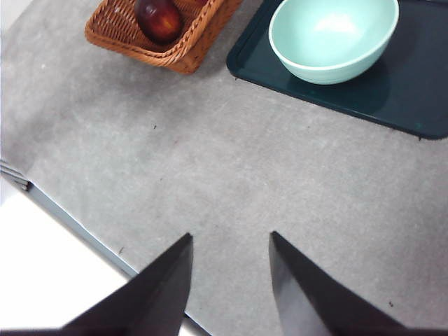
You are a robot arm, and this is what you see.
To remove the teal bowl at (327,41) from the shot by discarding one half, left or right, which half goes?
[A] right
[B] left
[A]
Would rotating the camera to the right push the teal bowl at (327,41) further from the centre of view?
[A] no
[B] yes
[A]
If I push the dark tray at (400,94) from its right side, will it move away from the centre or toward the centre of the photo?
[A] away from the centre
[B] toward the centre
[B]
